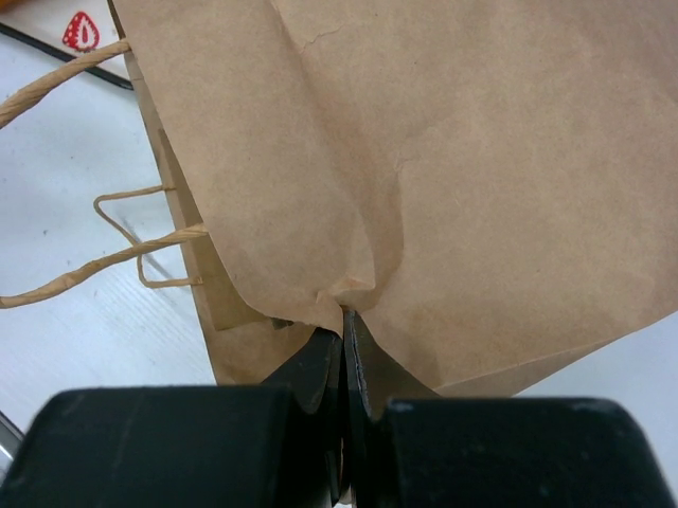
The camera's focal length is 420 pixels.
### Depth of point (37, 24) minus depth of point (523, 140)? (in centimeters) Tell me briefly.
15.7 cm more distance.

### From this vantage point, how far off is point (71, 289)? (in centimeters) Tell me briefly.
Around 31.9 cm.

### Depth-wise, point (128, 342) or point (368, 215): which comes first? Tell me briefly.
Going with point (368, 215).

### If I drew a straight line from point (368, 215) to point (370, 37), how long would it be? (in centimeters) Tell me briefly.
Approximately 8.4 cm.

### Give me the range from the camera to point (504, 76). (in centimeters) Tell me briefly.
Roughly 19.5 cm from the viewpoint.

### How far does point (370, 37) lie from the point of view of this shot? (in centimeters) Tell me briefly.
Roughly 18.4 cm.

### What is the direct line distance between point (37, 24) and point (71, 289)? (in centimeters) Tell me briefly.
~23.0 cm

